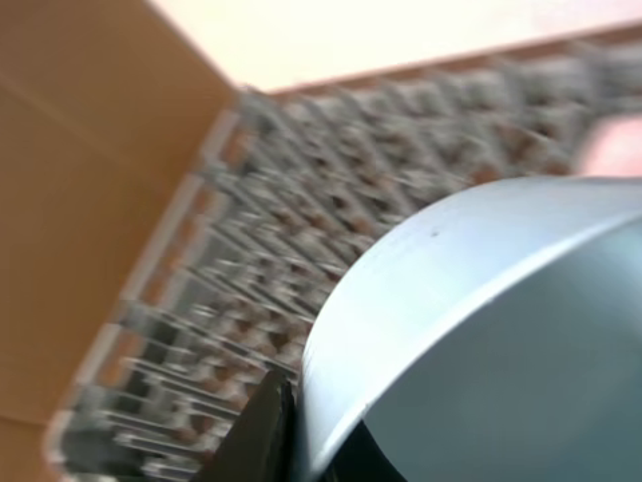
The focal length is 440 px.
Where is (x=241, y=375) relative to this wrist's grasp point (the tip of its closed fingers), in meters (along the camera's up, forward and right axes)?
(-0.096, 0.320, -0.070)

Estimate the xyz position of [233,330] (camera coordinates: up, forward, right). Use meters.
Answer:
(-0.094, 0.455, -0.093)

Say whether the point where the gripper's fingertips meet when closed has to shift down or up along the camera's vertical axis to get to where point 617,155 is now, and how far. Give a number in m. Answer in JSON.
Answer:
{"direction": "up", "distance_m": 0.073}

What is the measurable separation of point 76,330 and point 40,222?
159 mm

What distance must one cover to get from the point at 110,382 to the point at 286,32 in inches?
18.70

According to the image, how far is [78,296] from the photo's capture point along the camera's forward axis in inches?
23.16

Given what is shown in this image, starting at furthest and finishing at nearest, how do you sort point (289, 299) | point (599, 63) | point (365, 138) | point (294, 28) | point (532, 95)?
point (294, 28)
point (365, 138)
point (289, 299)
point (532, 95)
point (599, 63)

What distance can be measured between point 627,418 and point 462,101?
34.7 cm

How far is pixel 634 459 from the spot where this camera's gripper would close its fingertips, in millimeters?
109

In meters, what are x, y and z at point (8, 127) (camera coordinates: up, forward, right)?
(0.139, 0.506, -0.384)

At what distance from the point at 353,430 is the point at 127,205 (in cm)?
63.7

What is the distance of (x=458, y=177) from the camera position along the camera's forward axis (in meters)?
0.383

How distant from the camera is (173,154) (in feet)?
2.202

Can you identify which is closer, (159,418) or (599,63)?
(599,63)

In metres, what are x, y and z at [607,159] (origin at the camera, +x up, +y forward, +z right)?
(0.037, 0.208, 0.132)

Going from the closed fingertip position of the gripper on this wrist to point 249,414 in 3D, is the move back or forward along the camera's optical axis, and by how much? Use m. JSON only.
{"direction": "back", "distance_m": 0.024}

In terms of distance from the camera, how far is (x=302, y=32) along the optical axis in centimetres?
55.6

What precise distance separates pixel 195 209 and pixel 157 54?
29.3cm

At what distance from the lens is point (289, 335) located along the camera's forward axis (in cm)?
41.2

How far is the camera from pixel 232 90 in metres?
0.736

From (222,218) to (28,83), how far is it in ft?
0.980

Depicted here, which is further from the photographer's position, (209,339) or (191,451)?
(209,339)

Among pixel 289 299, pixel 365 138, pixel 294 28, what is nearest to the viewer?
pixel 289 299

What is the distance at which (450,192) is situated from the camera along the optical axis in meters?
0.384

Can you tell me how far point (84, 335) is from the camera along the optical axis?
599mm

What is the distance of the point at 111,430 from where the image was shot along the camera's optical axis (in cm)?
43.5

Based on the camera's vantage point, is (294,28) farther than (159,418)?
Yes
